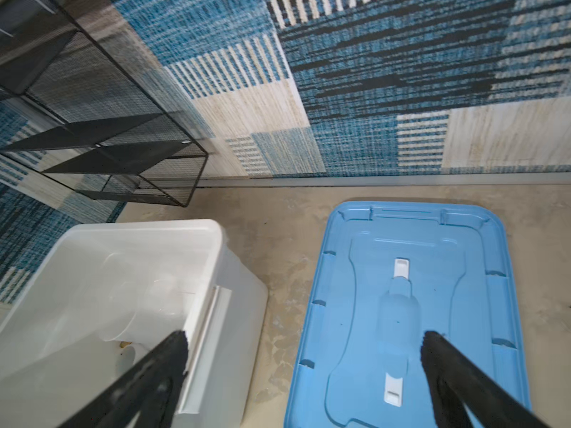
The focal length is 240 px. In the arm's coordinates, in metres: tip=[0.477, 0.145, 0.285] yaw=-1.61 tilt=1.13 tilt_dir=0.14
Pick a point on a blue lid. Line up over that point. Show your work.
Blue lid: pixel (414, 272)
Spot straight below the gripper: (374, 381)
Error right in the image ≈ 0.074 m
Error up in the image ≈ 0.117 m
Image right, in the arm's axes = (cos(yaw), sin(yaw)) = (cos(-1.61), sin(-1.61)) = (-0.039, -0.999)
Image up, in the arm's axes = (-sin(yaw), cos(yaw)) = (0.999, -0.039)
Move = error right · image right + error up · image up = 0.074 · (-0.039, -0.999) + 0.117 · (0.999, -0.039) = (0.114, -0.078) m
New position = tip + move = (0.477, 0.145) + (0.114, -0.078) = (0.591, 0.067) m
Length of the move = √(0.114² + (-0.078)²) = 0.138 m
Already lined up (within 0.02 m)? 0.138 ≥ 0.02, so no
